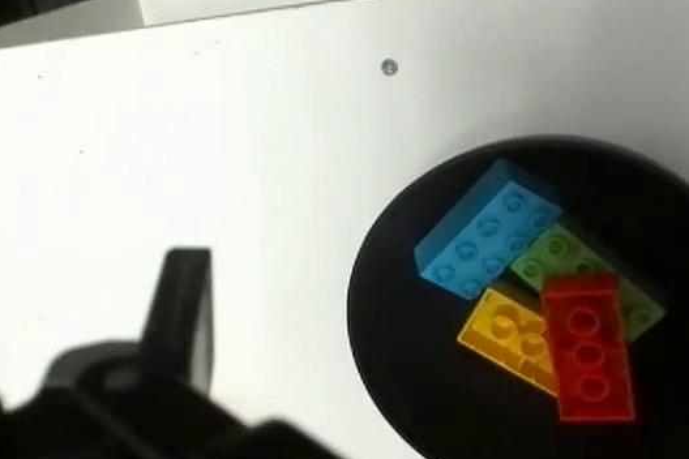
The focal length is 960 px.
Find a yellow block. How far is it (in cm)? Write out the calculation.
Location: (500, 333)
Endpoints: (472, 313), (550, 358)
Apparent span = √((550 - 472)² + (358 - 313)²) = 90 px
Actual span ≈ 3.8 cm
Depth = focal length · actual span / apparent span = 960 · 3.8 / 90 = 40.5 cm
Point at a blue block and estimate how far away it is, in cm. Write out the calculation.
Location: (505, 211)
Endpoints: (434, 282), (537, 179)
Apparent span = √((537 - 434)² + (282 - 179)²) = 146 px
Actual span ≈ 6.1 cm
Depth = focal length · actual span / apparent span = 960 · 6.1 / 146 = 40.1 cm
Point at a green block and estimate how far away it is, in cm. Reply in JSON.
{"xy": [557, 254], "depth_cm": 40.4}
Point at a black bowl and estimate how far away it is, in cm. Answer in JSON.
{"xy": [465, 411], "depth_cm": 45.1}
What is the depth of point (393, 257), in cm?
41.6
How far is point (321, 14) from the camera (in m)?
0.45
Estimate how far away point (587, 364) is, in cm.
40.0
